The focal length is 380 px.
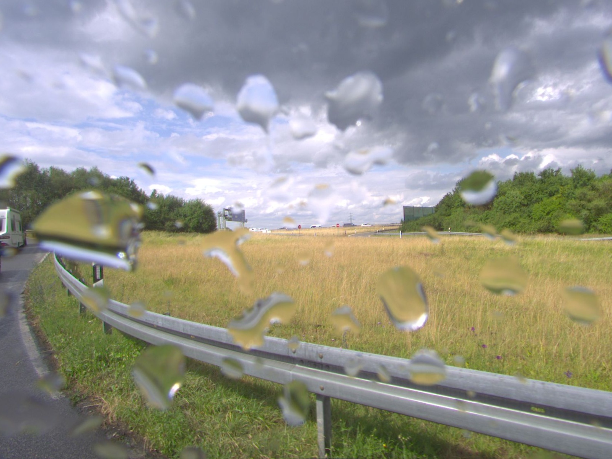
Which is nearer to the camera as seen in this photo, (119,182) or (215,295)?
(215,295)

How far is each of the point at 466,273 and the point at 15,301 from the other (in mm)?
15955

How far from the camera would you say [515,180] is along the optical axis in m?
67.4

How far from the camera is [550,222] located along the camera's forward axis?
1947 inches

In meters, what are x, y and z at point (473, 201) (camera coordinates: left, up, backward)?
(-29.94, 4.72, -65.55)

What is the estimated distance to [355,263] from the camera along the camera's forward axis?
17667mm

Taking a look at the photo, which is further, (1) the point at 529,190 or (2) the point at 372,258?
(1) the point at 529,190

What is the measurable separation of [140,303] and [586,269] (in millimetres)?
20070

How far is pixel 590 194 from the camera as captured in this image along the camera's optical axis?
4399 cm

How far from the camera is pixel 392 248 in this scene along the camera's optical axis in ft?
76.3

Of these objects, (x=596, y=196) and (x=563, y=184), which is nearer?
(x=596, y=196)

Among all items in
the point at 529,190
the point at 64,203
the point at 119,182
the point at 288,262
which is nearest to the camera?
the point at 288,262

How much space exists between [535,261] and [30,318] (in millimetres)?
21757

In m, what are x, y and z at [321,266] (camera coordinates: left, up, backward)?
(-0.64, -1.39, -14.77)

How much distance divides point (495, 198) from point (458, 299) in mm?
56739

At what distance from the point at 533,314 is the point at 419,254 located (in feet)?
48.1

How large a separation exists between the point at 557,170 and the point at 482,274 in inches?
2019

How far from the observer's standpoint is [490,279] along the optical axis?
611 inches

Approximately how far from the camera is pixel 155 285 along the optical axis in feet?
36.8

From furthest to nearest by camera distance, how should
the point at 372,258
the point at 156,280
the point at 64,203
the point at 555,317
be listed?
the point at 64,203
the point at 372,258
the point at 156,280
the point at 555,317

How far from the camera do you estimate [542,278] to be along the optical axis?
51.4 feet

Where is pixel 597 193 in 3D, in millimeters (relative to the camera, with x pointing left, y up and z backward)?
(-34997, 4150, -43312)

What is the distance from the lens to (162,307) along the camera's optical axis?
795 centimetres
